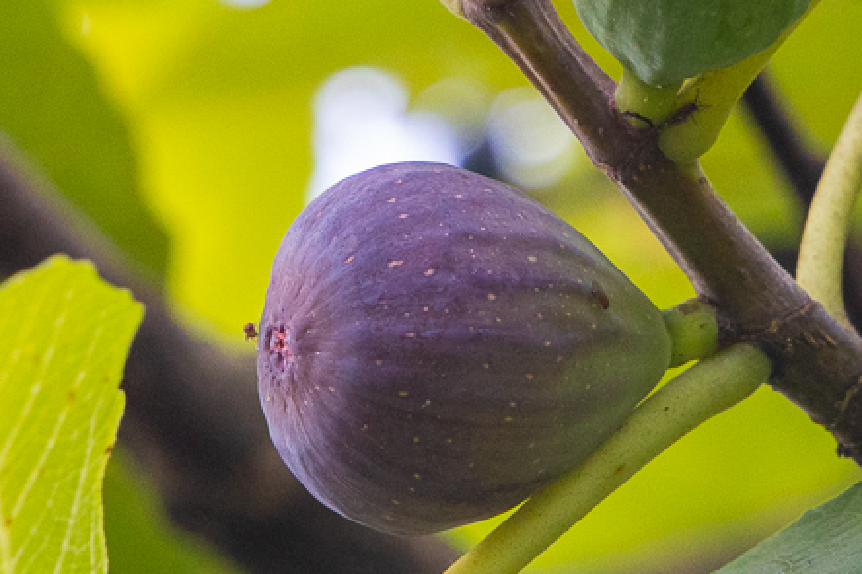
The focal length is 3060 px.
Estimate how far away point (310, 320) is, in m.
0.35
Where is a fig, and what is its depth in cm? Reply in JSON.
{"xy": [444, 349], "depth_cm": 33.7}
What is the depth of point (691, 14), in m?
0.33
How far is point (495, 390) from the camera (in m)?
0.34
